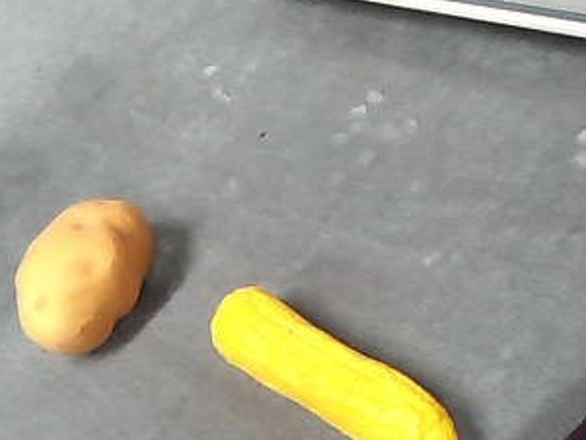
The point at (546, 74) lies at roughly 49cm from the camera.
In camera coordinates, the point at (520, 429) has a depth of 38cm.
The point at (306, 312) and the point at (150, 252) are 10cm apart.
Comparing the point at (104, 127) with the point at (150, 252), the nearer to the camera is the point at (150, 252).
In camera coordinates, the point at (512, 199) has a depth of 45cm.
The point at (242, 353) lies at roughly 41cm from the camera.
